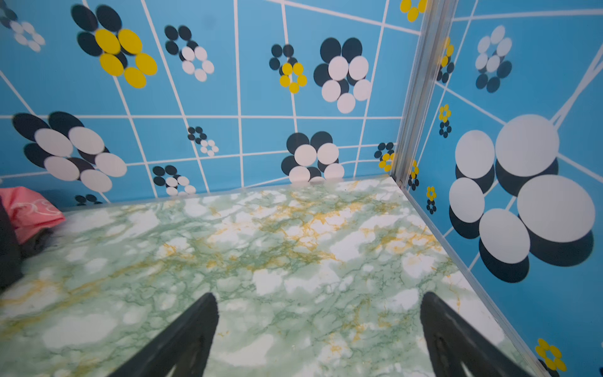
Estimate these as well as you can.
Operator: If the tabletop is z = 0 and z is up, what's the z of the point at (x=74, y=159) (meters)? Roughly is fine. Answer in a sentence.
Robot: It's 0.09 meters up.
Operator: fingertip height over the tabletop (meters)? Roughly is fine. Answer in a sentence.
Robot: The tips are 0.21 meters up.
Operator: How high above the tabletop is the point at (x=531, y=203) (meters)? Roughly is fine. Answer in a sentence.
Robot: It's 0.11 meters up.
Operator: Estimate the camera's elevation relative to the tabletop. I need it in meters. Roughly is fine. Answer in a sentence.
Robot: It's 0.31 meters up.
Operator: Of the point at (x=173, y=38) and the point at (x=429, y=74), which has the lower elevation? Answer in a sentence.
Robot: It's the point at (x=429, y=74).
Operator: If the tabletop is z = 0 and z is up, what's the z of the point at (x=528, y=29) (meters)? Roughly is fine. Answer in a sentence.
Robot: It's 0.30 meters up.
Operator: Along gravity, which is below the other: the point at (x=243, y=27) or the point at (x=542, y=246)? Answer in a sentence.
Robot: The point at (x=542, y=246) is lower.
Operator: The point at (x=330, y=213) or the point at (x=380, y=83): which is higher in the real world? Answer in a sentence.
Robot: The point at (x=380, y=83) is higher.
